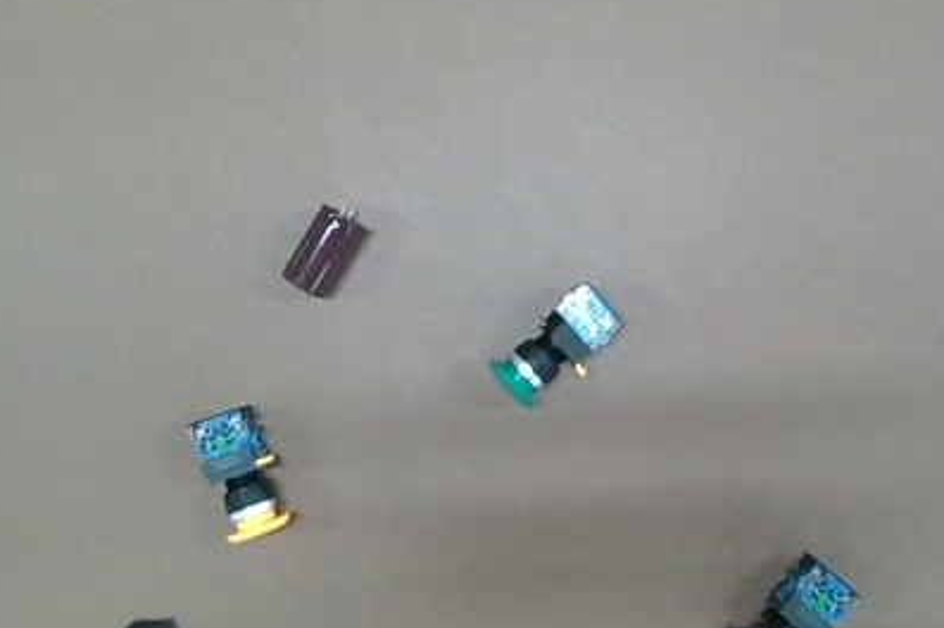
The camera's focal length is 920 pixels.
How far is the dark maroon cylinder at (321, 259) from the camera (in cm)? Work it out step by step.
Physical span ≈ 5.4 cm
Edge pixels: (304, 288), (350, 211)
Span in pixels = √((350 - 304)² + (288 - 211)²) = 90 px
Distance from the camera = focal length · physical span / span in pixels = 920 · 5.4 / 90 = 55.2 cm
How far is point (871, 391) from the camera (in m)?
0.569
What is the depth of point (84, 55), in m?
0.579
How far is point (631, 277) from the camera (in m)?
0.571
